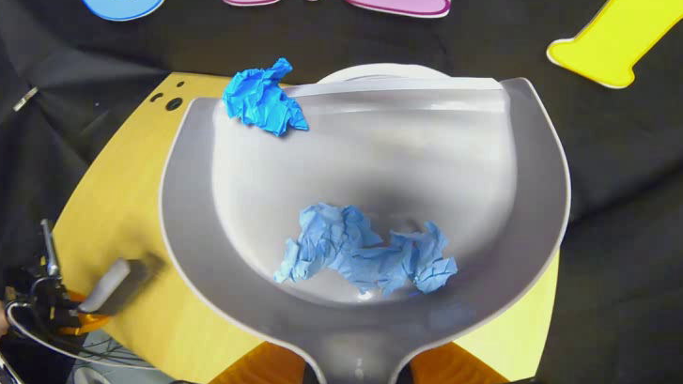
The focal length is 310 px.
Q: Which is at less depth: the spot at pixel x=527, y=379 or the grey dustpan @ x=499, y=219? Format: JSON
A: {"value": "spot at pixel x=527, y=379"}
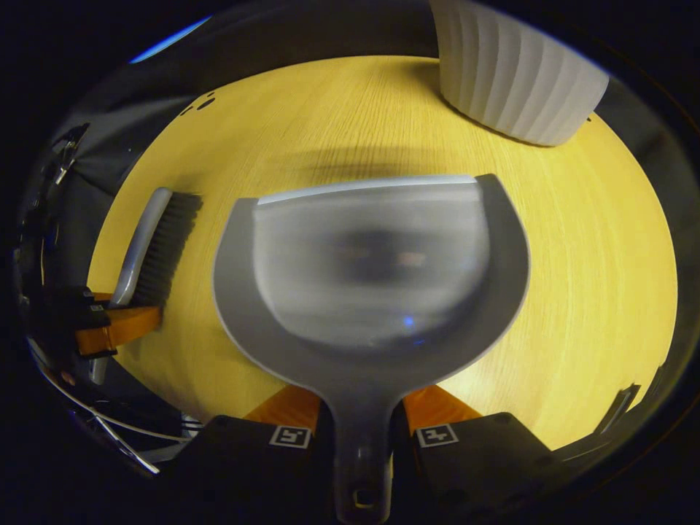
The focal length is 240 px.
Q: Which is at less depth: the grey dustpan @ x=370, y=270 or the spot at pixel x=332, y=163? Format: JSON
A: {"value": "grey dustpan @ x=370, y=270"}
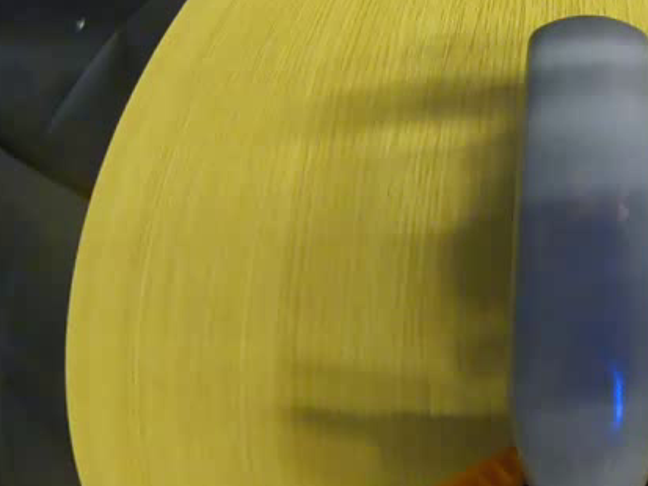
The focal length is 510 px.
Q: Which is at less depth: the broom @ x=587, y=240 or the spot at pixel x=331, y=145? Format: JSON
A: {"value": "broom @ x=587, y=240"}
